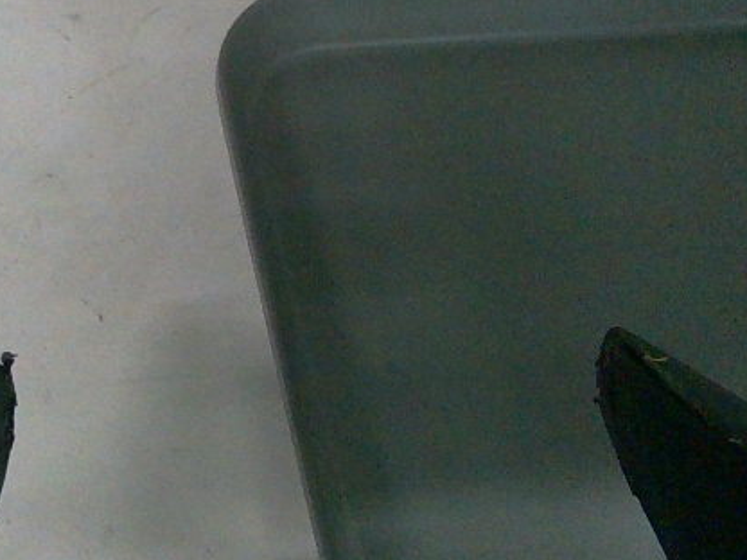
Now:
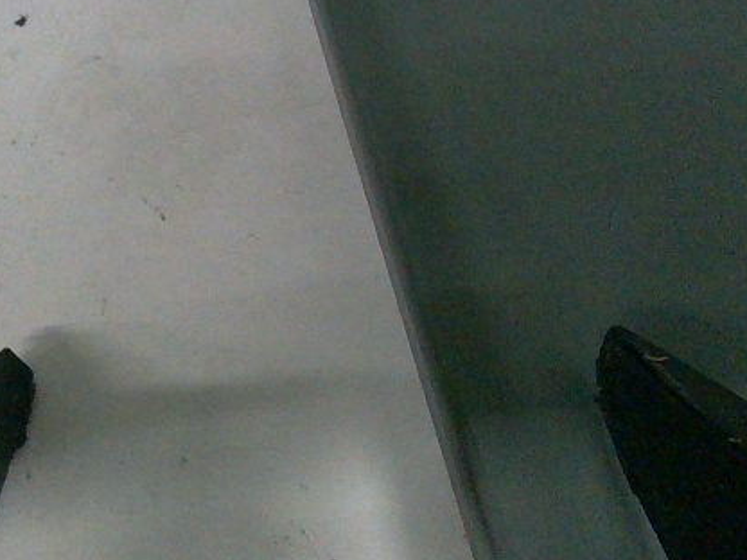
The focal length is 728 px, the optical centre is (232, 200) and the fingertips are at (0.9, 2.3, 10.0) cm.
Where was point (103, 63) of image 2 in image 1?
[54, 180]
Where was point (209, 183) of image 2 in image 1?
[141, 288]
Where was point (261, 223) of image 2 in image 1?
[183, 322]
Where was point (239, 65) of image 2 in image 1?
[172, 182]
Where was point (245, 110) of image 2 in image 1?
[175, 221]
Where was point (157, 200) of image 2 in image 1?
[96, 302]
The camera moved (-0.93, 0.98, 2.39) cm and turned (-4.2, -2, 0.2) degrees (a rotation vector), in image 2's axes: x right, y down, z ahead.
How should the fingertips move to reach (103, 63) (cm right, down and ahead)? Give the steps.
In image 1: (54, 180)
Lens distortion: small
Corrected for the turn = (54, 180) rotated by (4.2, 2, -0.2) degrees = (80, 127)
Shift in y = 127 − 63 = 64 px
Pixels from centre = 127 − 200 = -73 px
Depth = (focal length × move down − pixels from centre × move ahead) ÷ shift = (728 × 0.98 − (-73) × 2.39) ÷ 64 = (713.44 − (-174.47)) ÷ 64 = 887.91 ÷ 64 = 13.9 cm
Right of the camera = (x − centre x) × depth ÷ focal length = (103 − 232) × 13.9 ÷ 728 = -2.5 cm
Down from the camera = (y − centre y) × depth ÷ focal length = (63 − 200) × 13.9 ÷ 728 = -2.6 cm
From the fingertips = (right, down, depth) − fingertips = (-2.5, -2.6, 13.9) − (0.9, 2.3, 10.0) = (-3.4, -4.9, 3.9) cm
Is that point where the fingertips would close? no
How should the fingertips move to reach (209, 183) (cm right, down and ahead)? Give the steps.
In image 1: (141, 288)
Lens distortion: small
Corrected for the turn = (141, 288) rotated by (4.2, 2, -0.2) degrees = (167, 234)
Shift in y = 234 − 183 = 51 px
Pixels from centre = 234 − 200 = 34 px
Depth = (focal length × move down − pixels from centre × move ahead) ÷ shift = (728 × 0.98 − 34 × 2.39) ÷ 51 = (713.44 − 81.26) ÷ 51 = 632.18 ÷ 51 = 12.4 cm
Right of the camera = (x − centre x) × depth ÷ focal length = (209 − 232) × 12.4 ÷ 728 = -0.4 cm
Down from the camera = (y − centre y) × depth ÷ focal length = (183 − 200) × 12.4 ÷ 728 = -0.3 cm
From the fingertips = (right, down, depth) − fingertips = (-0.4, -0.3, 12.4) − (0.9, 2.3, 10.0) = (-1.3, -2.6, 2.4) cm
Is that point where the fingertips would close? no
